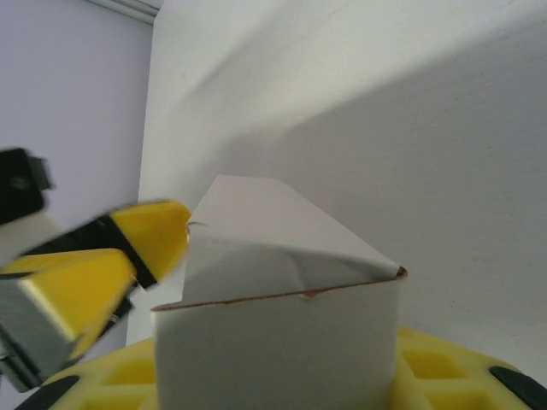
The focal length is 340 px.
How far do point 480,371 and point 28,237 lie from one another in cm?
20.5

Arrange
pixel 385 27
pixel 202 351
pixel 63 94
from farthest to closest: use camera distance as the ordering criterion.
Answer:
pixel 63 94 > pixel 385 27 > pixel 202 351

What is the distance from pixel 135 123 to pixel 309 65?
51.4cm

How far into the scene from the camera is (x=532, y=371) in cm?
10.8

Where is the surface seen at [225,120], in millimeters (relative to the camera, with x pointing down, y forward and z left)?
(-83, 326, 49)

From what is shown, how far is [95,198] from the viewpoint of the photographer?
60.0 cm

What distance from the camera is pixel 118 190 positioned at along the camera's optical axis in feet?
2.04

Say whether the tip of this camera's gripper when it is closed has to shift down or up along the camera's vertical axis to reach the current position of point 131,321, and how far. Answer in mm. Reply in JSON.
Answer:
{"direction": "down", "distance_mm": 172}

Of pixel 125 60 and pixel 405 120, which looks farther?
pixel 125 60

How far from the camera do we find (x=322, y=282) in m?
0.06

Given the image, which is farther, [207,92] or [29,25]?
[29,25]

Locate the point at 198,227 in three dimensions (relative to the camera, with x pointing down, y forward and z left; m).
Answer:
(0.004, 0.064, 0.015)

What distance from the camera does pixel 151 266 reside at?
0.19 meters

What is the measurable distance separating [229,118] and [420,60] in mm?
201

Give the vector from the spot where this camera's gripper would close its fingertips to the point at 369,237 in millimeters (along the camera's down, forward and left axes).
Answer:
(-19, 73, -46)

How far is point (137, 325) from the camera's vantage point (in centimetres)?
54.6

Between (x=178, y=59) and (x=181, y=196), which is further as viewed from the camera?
(x=178, y=59)

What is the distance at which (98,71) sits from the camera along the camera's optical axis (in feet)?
1.98

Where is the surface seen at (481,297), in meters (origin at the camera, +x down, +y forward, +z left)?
(0.034, 0.122, -0.076)

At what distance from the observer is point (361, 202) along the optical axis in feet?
0.57

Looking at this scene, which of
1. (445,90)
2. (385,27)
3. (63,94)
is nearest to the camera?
(445,90)

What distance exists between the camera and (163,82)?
545 mm

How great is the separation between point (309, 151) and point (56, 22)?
604 mm

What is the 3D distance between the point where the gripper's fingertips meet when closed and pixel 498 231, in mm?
87

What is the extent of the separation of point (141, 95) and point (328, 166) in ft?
1.86

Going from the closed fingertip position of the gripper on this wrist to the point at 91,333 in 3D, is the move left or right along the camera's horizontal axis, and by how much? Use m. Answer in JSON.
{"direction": "left", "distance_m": 0.070}

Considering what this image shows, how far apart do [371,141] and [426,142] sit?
0.03 m
